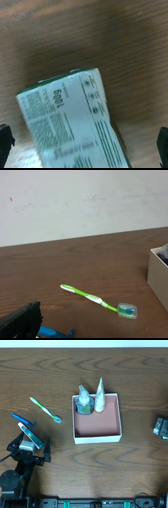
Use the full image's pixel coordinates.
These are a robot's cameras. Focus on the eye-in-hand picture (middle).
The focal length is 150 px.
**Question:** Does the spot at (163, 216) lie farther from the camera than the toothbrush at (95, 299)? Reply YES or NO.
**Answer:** YES

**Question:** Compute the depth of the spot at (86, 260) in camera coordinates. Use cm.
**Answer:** 46.9cm

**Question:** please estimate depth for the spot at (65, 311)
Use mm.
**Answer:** 314mm

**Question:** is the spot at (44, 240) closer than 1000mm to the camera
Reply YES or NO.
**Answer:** YES

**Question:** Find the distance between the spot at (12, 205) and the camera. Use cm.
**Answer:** 56.6cm

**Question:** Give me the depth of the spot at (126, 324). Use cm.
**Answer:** 26.2cm

